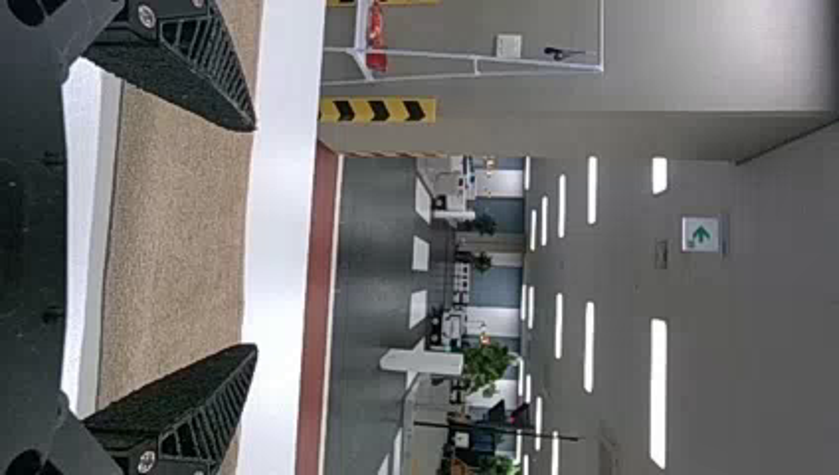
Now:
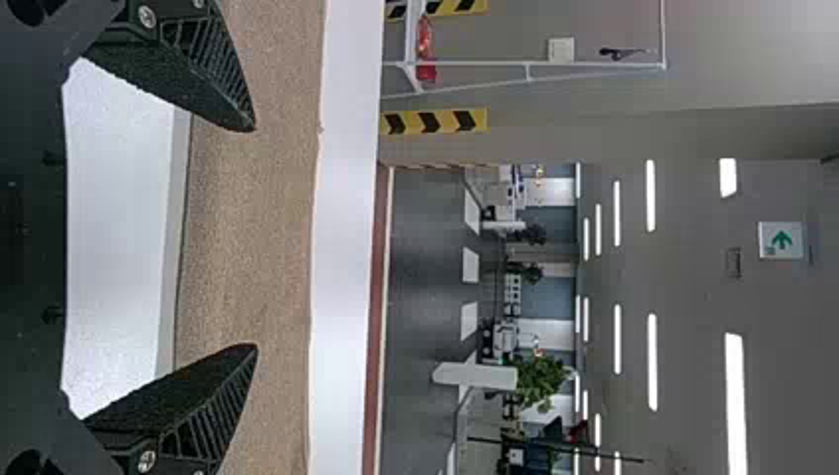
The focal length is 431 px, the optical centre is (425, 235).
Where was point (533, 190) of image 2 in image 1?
[483, 181]
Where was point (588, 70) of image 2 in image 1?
[532, 68]
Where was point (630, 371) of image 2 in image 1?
[568, 355]
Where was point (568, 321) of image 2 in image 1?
[514, 309]
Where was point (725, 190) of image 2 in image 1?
[656, 187]
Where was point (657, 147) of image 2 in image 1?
[595, 144]
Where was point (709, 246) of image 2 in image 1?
[641, 239]
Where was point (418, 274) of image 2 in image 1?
[367, 262]
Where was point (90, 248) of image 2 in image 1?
hidden
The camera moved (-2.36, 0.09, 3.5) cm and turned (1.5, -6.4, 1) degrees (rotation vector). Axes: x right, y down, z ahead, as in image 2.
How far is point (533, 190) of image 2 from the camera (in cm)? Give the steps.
In image 1: (483, 181)
Lens distortion: small
With the camera's turn undone = (483, 181) rotated by (-1.5, 6.4, -1) degrees = (532, 190)
Disparity in x = 532 − 533 = -1 px, too small to triangulate
Estimated depth ≈ 1027.8 cm
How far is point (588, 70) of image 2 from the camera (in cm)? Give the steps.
In image 1: (532, 68)
Lens distortion: small
With the camera's turn undone = (532, 68) rotated by (-1.5, 6.4, -1) degrees = (580, 73)
Disparity in x = 580 − 588 = -8 px, too small to triangulate
Estimated depth ≈ 207.8 cm
